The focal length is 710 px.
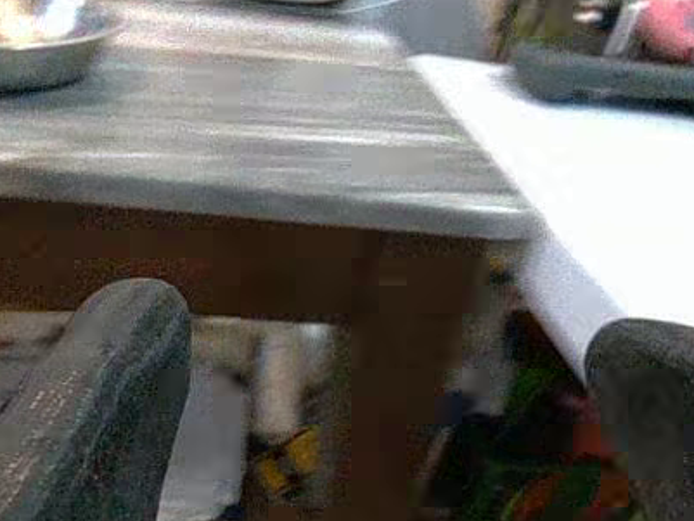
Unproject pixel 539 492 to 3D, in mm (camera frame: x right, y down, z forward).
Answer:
(254, 307, 911)

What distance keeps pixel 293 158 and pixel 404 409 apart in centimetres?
17.0

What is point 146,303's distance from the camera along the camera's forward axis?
3.49 inches

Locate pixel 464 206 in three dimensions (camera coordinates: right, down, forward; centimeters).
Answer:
(5.7, -2.6, 34.0)

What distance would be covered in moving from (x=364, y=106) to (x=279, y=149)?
10.8 centimetres

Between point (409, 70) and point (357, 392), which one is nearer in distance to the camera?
point (357, 392)

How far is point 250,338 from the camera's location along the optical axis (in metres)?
0.954

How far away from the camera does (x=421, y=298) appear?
37.3 cm

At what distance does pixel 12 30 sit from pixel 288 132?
18.0cm

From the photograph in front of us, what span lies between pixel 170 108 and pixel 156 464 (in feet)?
1.071

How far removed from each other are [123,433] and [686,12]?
666 millimetres

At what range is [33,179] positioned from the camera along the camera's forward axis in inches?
11.90

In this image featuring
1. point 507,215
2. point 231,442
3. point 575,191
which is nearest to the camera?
point 507,215

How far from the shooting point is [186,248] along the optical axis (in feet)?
1.107

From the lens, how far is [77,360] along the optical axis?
0.243 ft

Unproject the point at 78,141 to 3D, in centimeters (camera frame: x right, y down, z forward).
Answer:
(-12.4, -5.5, 32.6)

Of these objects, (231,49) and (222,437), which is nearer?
(231,49)

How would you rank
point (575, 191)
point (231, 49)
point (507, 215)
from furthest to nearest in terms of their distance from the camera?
point (231, 49)
point (575, 191)
point (507, 215)

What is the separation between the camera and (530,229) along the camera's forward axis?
13.79 inches

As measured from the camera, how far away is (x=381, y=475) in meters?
0.451

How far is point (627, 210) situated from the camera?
372 mm

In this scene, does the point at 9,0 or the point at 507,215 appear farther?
the point at 9,0

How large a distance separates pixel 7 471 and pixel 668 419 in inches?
2.85
